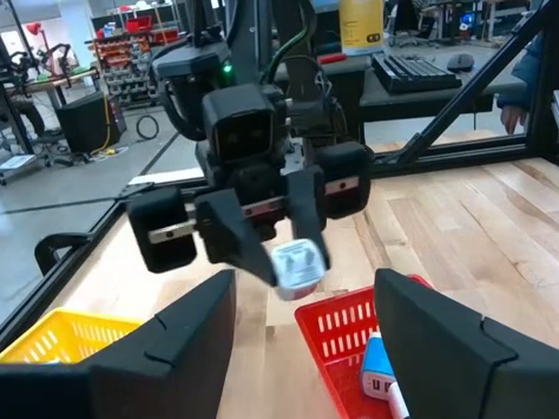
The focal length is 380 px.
**Question:** What planar nudge makes the fingers point straight at the red tray at <336, 320>? Answer in a sentence.
**Answer:** That's 40mm to the right and 129mm down.

**Question:** How far in the gripper's pointing direction does the red tray at <336, 320> lie beyond the fingertips? Tell me briefly.
**Answer:** 164mm or so.

